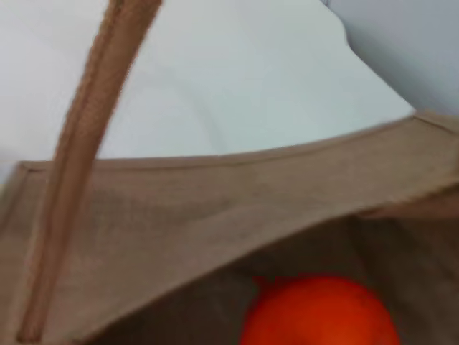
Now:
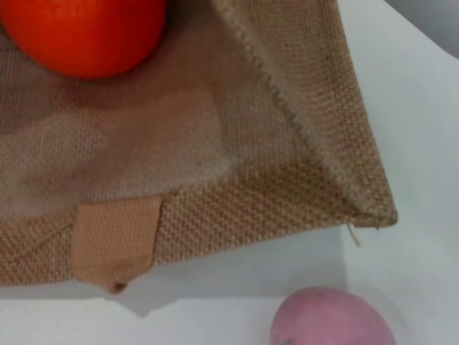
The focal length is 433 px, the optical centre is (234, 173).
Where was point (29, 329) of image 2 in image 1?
out of view
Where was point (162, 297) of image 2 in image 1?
out of view
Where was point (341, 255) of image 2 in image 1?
out of view
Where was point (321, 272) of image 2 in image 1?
out of view
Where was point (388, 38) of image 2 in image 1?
out of view
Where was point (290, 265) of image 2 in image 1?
out of view
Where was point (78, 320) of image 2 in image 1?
out of view
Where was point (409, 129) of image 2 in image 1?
out of view
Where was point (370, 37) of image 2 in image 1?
out of view
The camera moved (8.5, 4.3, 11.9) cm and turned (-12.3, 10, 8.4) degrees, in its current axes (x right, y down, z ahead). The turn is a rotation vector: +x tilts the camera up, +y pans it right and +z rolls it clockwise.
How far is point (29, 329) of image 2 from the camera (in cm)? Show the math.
Match in image 1: out of view, so can't triangulate
Depth ≈ 19.3 cm
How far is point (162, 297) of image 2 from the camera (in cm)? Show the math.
Match in image 1: out of view, so can't triangulate
Depth ≈ 20.5 cm
